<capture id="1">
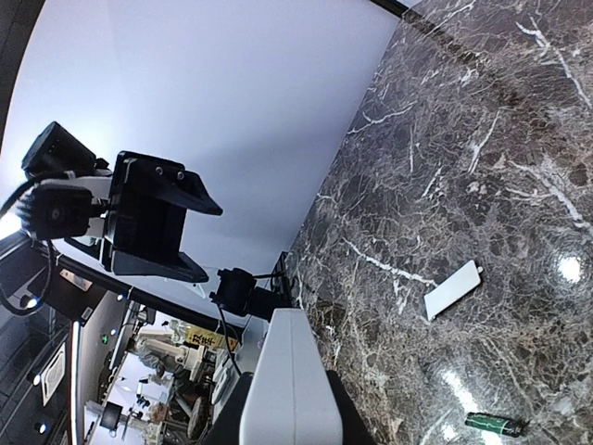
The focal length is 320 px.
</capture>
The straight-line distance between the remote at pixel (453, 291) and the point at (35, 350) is 5744 mm.
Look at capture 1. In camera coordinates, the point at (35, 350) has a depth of 3671 mm.
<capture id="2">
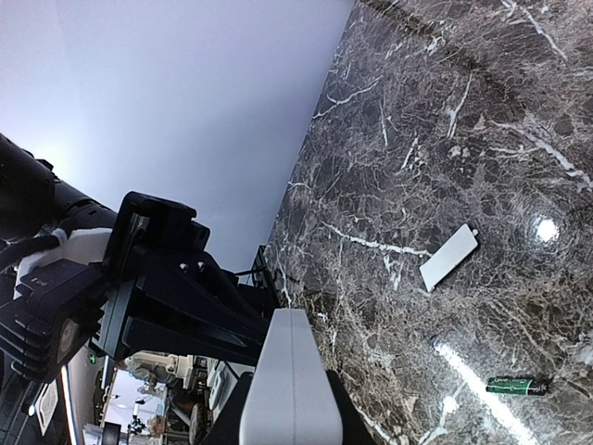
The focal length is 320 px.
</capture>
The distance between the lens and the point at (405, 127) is 342 mm.
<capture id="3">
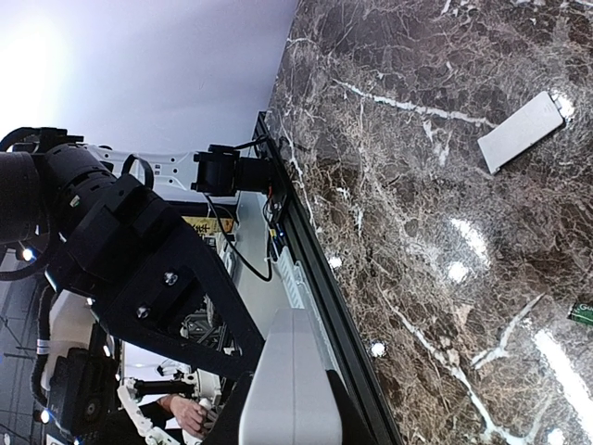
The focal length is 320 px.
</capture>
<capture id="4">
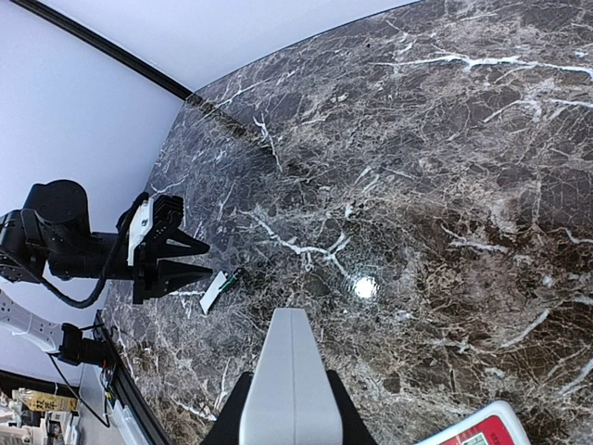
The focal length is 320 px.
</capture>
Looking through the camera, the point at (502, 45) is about 242 mm away.
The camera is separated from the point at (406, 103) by 310 mm.
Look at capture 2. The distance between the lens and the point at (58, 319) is 83 mm.
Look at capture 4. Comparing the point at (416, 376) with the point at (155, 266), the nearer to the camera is the point at (416, 376).
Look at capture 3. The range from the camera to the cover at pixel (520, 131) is 151 mm.
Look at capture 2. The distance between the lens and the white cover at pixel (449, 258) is 232 mm.
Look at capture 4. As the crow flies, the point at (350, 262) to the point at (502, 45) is 280 mm.
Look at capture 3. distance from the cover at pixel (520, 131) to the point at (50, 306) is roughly 287 mm
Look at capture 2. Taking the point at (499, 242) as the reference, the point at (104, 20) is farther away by 374 mm.
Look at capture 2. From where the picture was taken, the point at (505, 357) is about 160 mm away.
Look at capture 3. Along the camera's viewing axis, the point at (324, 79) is 414 mm out.
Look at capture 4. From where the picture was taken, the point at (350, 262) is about 292 mm away.
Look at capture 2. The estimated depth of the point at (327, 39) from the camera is 685 mm.
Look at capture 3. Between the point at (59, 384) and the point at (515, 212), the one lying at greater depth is the point at (515, 212).
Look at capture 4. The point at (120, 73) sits 791 mm from the camera.
